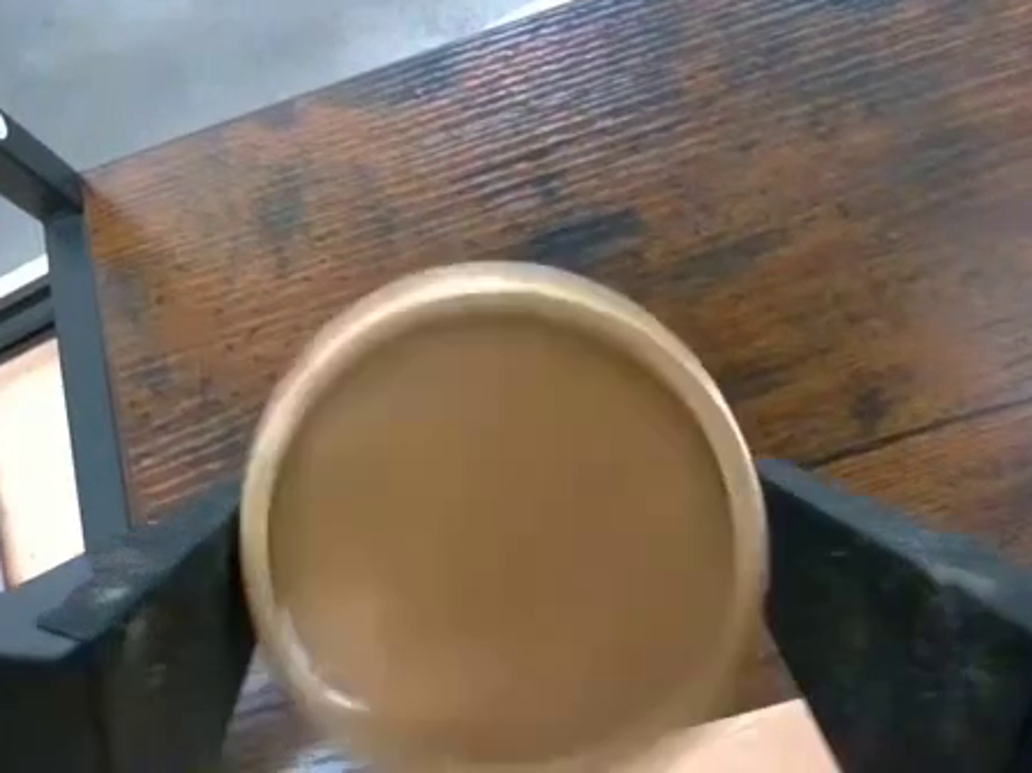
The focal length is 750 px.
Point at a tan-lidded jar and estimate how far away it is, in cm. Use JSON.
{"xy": [504, 554], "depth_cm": 8.7}
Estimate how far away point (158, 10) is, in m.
1.423
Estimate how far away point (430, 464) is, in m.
0.087
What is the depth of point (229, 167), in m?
0.233
